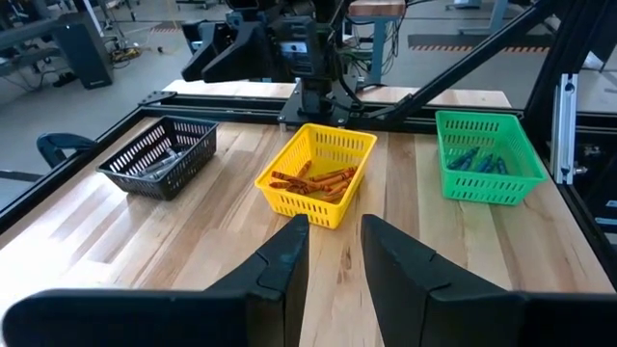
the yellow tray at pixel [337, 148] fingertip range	36.5 centimetres
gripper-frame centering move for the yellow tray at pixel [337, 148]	right 2.9 centimetres, then down 6.6 centimetres
